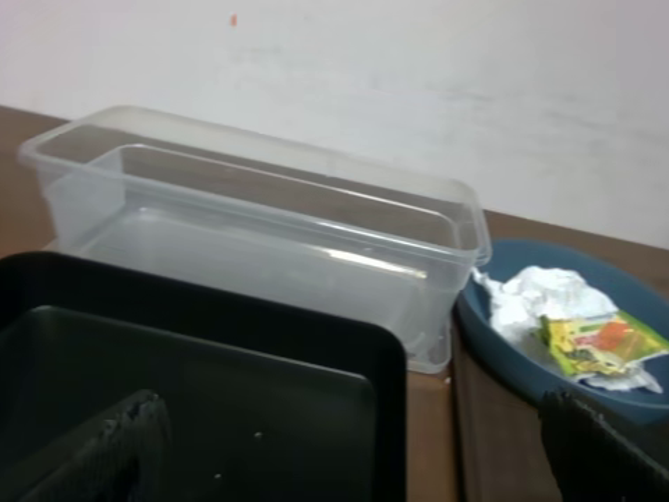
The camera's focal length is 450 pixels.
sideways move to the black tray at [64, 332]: 8 inches left
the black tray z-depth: 12 inches
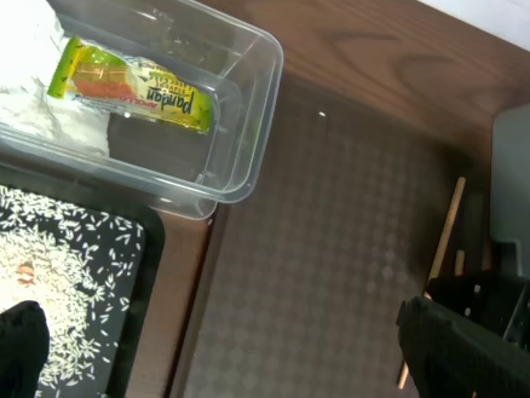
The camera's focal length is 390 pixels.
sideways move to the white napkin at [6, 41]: 6 inches left
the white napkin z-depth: 12 inches
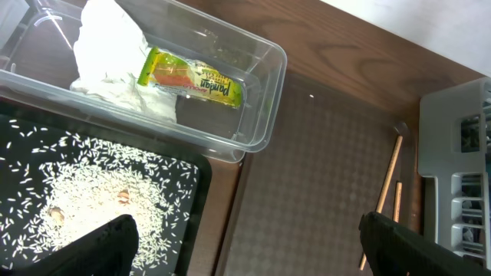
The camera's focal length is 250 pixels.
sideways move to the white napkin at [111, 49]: 6 inches left
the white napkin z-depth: 12 inches
